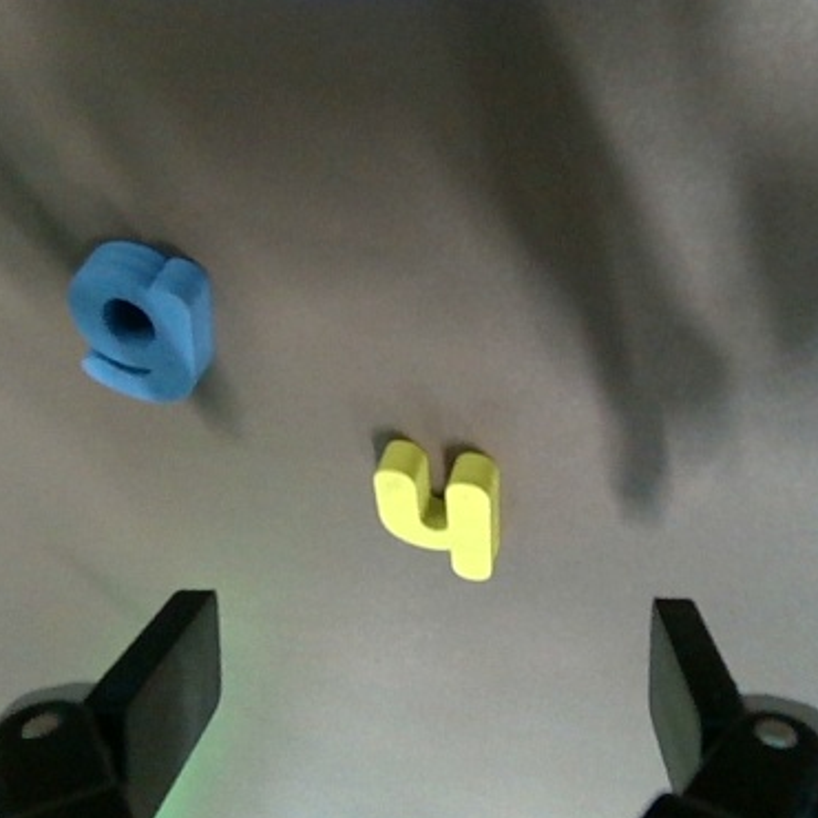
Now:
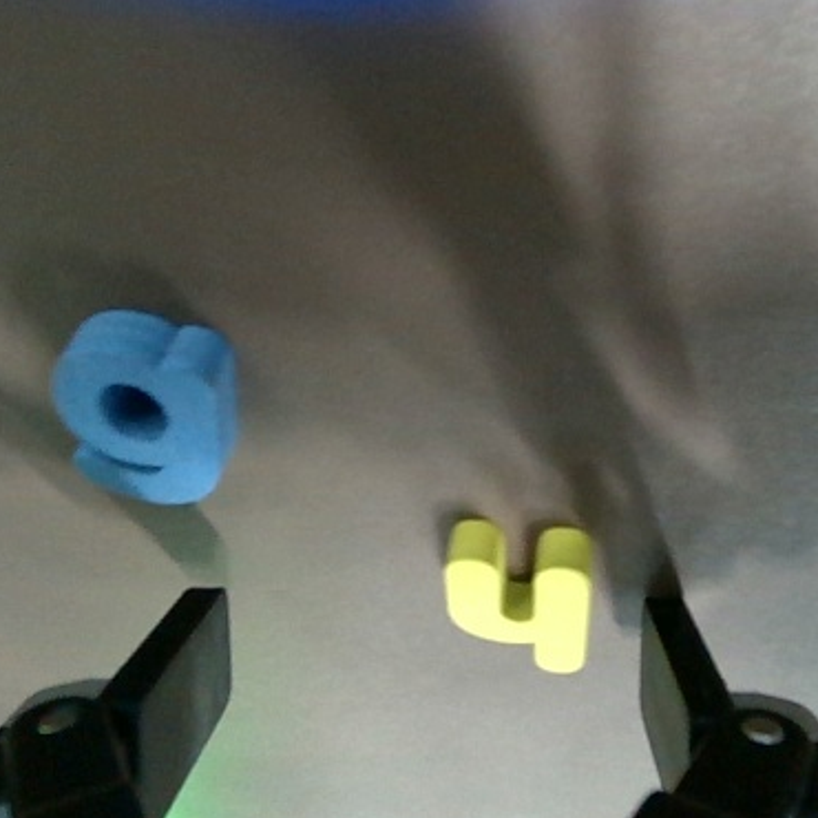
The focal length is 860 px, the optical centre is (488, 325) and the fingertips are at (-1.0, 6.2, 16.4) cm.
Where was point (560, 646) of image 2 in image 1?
[471, 555]
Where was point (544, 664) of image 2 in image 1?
[460, 570]
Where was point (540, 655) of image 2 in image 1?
[456, 562]
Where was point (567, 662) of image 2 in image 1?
[478, 570]
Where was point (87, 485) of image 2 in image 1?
[93, 378]
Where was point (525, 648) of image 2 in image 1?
[444, 554]
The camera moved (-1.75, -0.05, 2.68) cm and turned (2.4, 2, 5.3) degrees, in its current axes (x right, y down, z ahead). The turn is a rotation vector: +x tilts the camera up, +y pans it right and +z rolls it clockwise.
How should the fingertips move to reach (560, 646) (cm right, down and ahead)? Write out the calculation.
Match in image 1: (471, 555)
Lens distortion: small
With the camera's turn undone = (471, 555) rotated by (-2.4, -2, -5.3) degrees = (464, 596)
Shift in x = 464 - 560 = -96 px
Pixels from centre = 464 - 488 = -24 px
Depth = (focal length * move right - pixels from centre * move ahead) / shift = (860 * (-1.75) - (-24) * 2.68) / (-96) = (-1505 - (-64.32)) / (-96) = -1440.68 / (-96) = 15.0 cm
Right of the camera = (x - centre x) * depth / focal length = (560 - 488) * 15.0 / 860 = 1.3 cm
Down from the camera = (y - centre y) * depth / focal length = (646 - 325) * 15.0 / 860 = 5.6 cm
From the fingertips = (right, down, depth) - fingertips = (1.3, 5.6, 15.0) - (-1.0, 6.2, 16.4) = (2.3, -0.6, -1.4) cm
Between the fingers? maybe
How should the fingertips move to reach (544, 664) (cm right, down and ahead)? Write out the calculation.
Match in image 1: (460, 570)
Lens distortion: small
With the camera's turn undone = (460, 570) rotated by (-2.4, -2, -5.3) degrees = (454, 613)
Shift in x = 454 - 544 = -90 px
Pixels from centre = 454 - 488 = -34 px
Depth = (focal length * move right - pixels from centre * move ahead) / shift = (860 * (-1.75) - (-34) * 2.68) / (-90) = (-1505 - (-91.12)) / (-90) = -1413.88 / (-90) = 15.7 cm
Right of the camera = (x - centre x) * depth / focal length = (544 - 488) * 15.7 / 860 = 1.0 cm
Down from the camera = (y - centre y) * depth / focal length = (664 - 325) * 15.7 / 860 = 6.2 cm
From the fingertips = (right, down, depth) - fingertips = (1.0, 6.2, 15.7) - (-1.0, 6.2, 16.4) = (2.0, 0.0, -0.7) cm
Between the fingers? maybe
